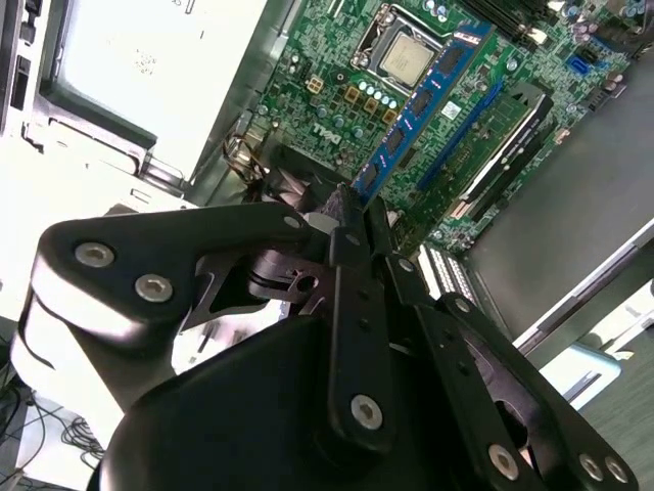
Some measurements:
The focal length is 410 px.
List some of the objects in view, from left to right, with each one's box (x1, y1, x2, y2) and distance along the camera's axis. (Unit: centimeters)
black cable: [61, 416, 104, 470]; 176.8 cm
green expansion card: [248, 0, 629, 254]; 32.5 cm

